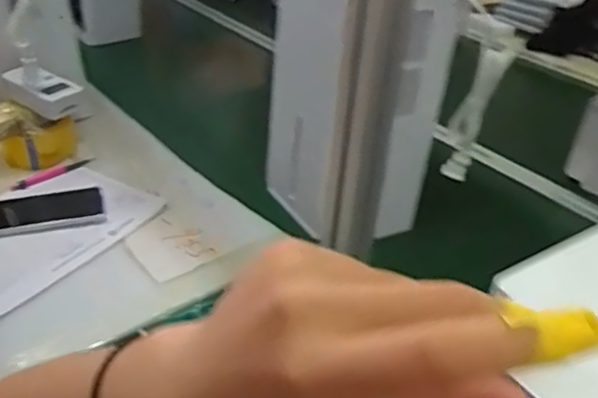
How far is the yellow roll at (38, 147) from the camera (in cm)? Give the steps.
Edges: (3, 159), (76, 134)
Physical size ≈ 12.1 cm
Size in pixels = √((76 - 3)² + (159 - 134)²) = 77 px
Focal length ≈ 650 px
Depth = focal length · physical size / size in pixels = 650 · 12.1 / 77 = 102.1 cm
